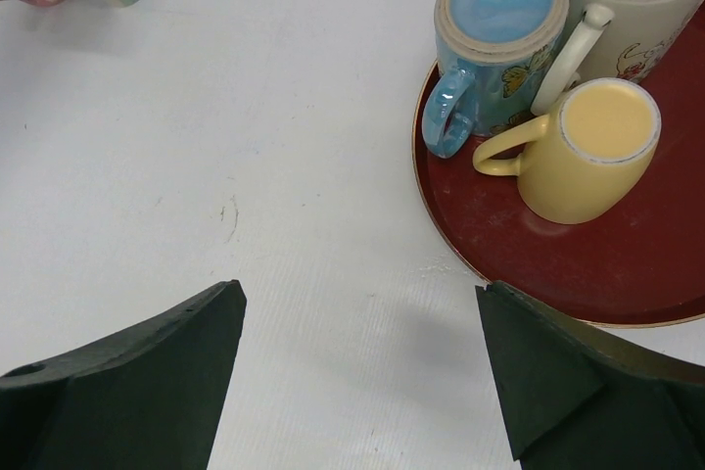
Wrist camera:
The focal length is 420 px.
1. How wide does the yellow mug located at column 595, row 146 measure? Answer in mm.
113 mm
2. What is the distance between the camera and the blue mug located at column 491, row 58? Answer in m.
0.264 m
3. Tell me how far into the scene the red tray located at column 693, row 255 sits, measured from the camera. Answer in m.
0.312 m
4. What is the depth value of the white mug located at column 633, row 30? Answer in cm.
27.1 cm
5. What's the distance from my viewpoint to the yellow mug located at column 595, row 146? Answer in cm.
24.6 cm
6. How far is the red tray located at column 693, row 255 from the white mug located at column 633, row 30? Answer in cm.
17.2 cm
